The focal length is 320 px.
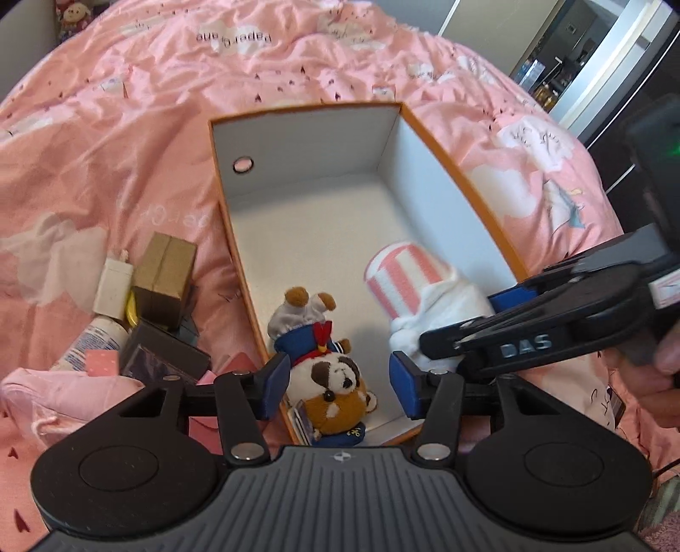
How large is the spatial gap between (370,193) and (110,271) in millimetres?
324

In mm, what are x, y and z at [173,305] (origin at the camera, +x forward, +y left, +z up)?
(234, 137, -17)

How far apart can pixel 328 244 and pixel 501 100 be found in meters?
0.773

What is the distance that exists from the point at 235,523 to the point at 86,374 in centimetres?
16.0

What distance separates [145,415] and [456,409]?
89 millimetres

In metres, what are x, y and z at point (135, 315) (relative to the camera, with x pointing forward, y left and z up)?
(0.251, 0.191, -0.029)

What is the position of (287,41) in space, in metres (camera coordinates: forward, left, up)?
(0.549, 0.120, 0.541)

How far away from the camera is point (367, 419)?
0.274 meters

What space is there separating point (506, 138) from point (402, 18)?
1.757m

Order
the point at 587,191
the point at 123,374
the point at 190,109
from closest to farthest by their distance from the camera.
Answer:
the point at 123,374
the point at 190,109
the point at 587,191

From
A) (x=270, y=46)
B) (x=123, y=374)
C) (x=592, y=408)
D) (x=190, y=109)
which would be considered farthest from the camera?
(x=270, y=46)

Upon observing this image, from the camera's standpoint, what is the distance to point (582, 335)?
9.3cm

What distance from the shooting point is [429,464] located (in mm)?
57

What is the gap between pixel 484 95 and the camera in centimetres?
71.3

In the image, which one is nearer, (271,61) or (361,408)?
(361,408)

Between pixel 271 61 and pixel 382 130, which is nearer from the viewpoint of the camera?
pixel 382 130

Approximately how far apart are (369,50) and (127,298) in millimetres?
824

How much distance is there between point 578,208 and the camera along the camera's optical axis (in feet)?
1.210

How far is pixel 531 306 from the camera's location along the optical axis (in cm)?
12.5

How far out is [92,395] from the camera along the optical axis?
123 mm

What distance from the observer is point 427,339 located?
0.629 feet

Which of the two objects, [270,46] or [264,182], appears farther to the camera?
[270,46]

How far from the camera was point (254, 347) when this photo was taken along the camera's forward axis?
280mm
